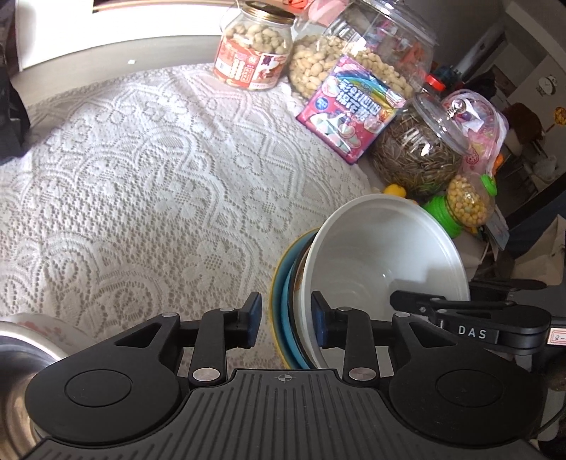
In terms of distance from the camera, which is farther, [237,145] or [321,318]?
[237,145]

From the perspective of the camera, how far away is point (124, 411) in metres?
0.041

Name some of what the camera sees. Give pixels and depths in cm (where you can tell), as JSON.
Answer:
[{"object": "steel bowl", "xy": [18, 361]}, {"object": "white bowl", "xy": [386, 261], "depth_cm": 19.9}, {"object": "yellow-rimmed plate", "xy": [277, 300]}, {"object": "lace cloth", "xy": [141, 177]}]

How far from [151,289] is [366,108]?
1.203 feet

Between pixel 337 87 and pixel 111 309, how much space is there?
0.409m

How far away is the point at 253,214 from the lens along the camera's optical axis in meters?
0.283

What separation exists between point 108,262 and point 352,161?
356 mm

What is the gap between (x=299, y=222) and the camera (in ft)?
1.002

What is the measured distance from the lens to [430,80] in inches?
17.24

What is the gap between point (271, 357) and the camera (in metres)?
0.220

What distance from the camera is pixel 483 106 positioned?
342 millimetres

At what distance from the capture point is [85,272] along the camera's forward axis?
0.607ft

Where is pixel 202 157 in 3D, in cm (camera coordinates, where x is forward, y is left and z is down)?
(29.2, 9.6, -8.9)

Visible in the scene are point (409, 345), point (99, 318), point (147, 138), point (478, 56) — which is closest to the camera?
point (409, 345)

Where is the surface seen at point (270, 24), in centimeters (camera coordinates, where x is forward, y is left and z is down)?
(31.1, 2.1, -31.8)

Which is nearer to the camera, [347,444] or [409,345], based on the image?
[347,444]

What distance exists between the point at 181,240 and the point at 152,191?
6.5cm

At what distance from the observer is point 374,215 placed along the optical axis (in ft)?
0.581
